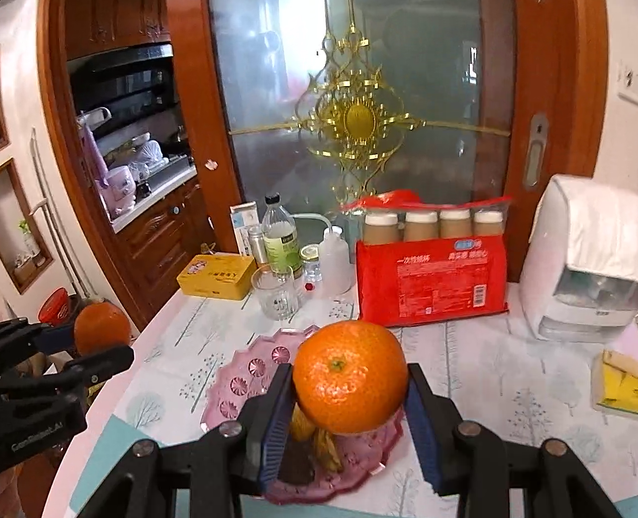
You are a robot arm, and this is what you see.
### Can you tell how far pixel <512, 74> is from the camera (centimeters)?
39.9 centimeters

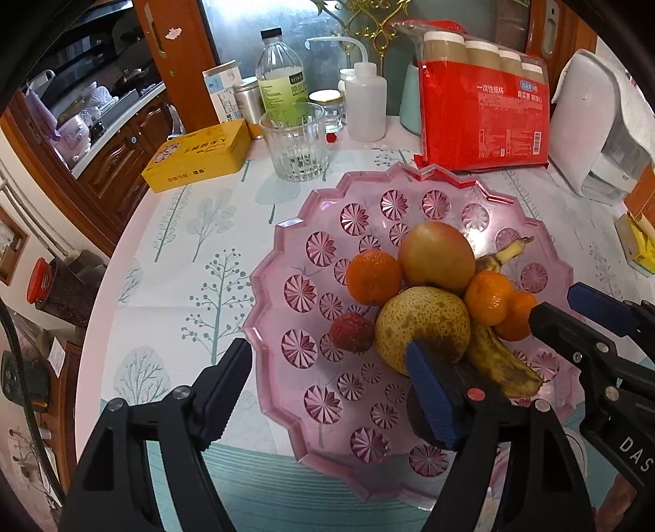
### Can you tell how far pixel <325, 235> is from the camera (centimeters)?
21.2 centimeters

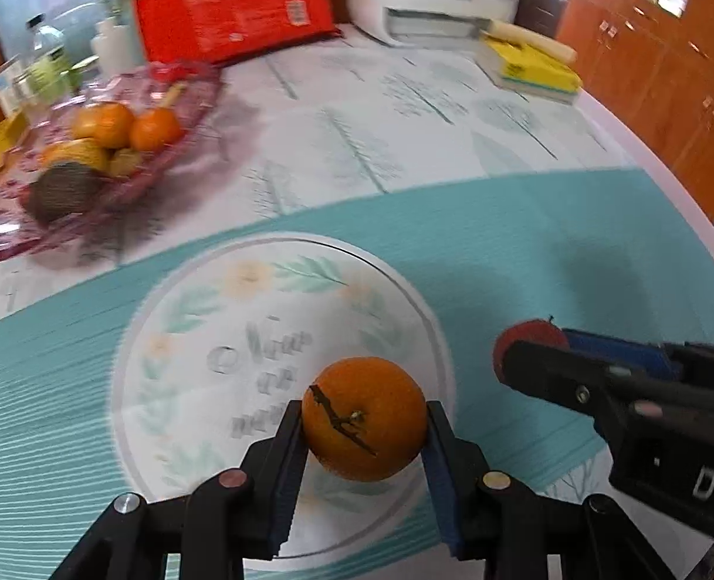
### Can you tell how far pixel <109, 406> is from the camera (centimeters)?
17.2 centimeters

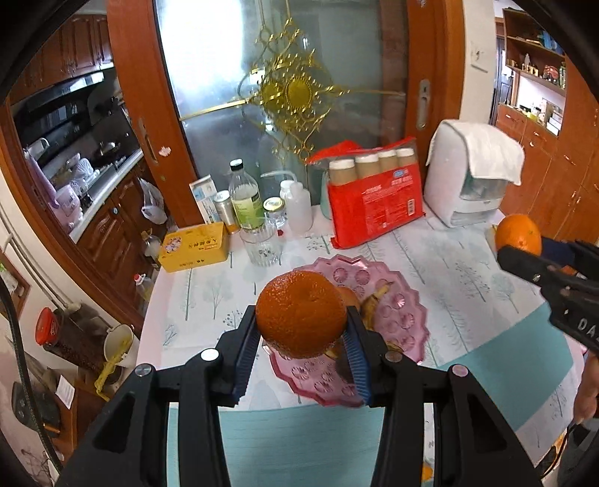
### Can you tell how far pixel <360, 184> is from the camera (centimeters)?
46.1 centimeters

